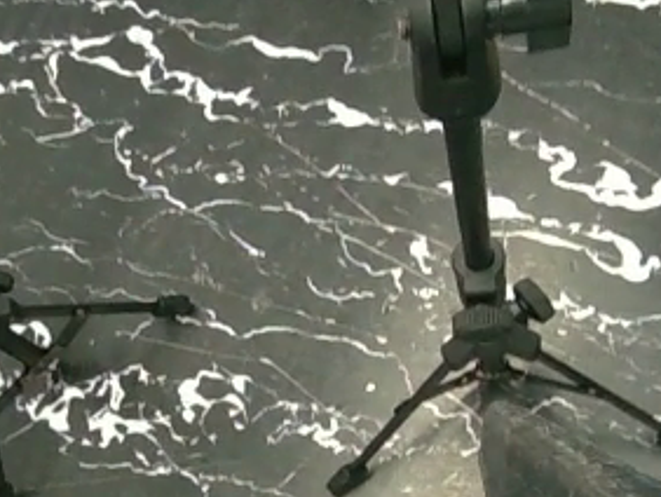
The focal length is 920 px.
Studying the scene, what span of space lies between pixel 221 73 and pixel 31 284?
18.2 cm

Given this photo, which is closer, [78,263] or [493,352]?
[493,352]

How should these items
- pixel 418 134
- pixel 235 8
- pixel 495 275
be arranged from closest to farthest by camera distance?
1. pixel 495 275
2. pixel 418 134
3. pixel 235 8

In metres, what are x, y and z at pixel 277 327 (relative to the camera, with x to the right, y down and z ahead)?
(-0.031, 0.045, 0.521)

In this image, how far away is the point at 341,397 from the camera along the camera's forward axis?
49.8 centimetres

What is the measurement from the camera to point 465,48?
0.689 feet

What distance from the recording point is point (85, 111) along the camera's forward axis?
0.608 meters

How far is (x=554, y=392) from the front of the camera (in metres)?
0.478

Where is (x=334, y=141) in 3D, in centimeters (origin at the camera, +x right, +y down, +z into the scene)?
(0.1, -6.3, 56.1)

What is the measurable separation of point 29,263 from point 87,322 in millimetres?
62

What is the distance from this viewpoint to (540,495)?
0.126m

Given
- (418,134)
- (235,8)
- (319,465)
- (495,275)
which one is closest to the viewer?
(495,275)

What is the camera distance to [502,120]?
54.4cm

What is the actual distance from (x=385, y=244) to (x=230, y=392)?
4.75 inches

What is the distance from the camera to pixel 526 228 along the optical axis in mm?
516

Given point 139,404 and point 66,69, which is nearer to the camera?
point 139,404

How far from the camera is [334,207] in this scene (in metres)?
0.544

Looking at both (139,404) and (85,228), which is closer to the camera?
(139,404)

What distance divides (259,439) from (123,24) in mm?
308

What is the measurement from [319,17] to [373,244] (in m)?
0.163

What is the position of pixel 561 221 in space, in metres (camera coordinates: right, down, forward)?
(0.123, -0.014, 0.514)

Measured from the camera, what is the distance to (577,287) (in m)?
0.498

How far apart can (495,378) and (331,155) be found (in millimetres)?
167
